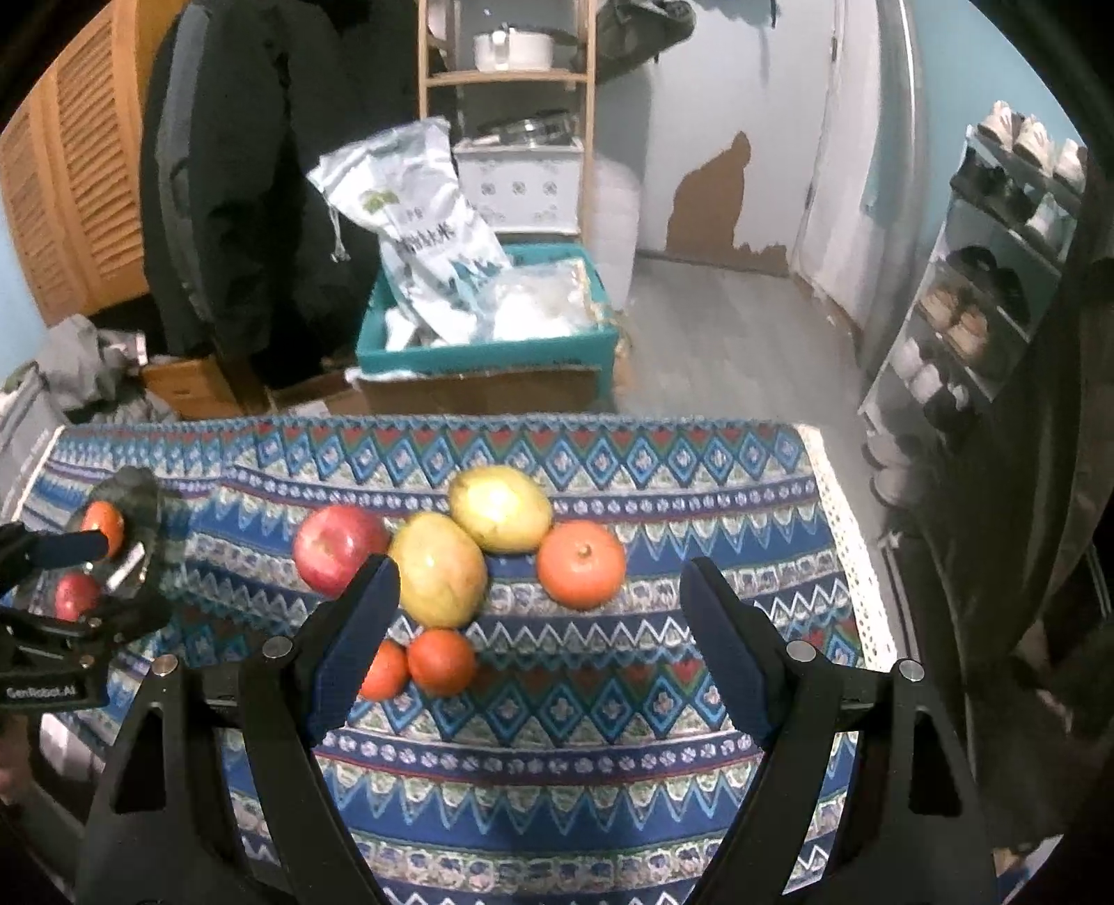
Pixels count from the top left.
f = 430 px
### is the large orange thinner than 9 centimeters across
Yes.

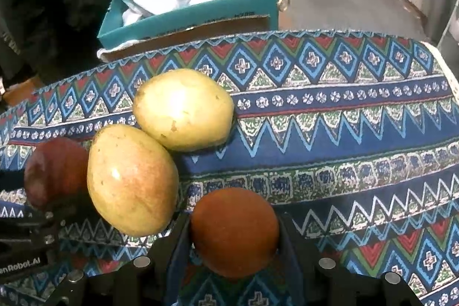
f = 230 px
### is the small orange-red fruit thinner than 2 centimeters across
No.

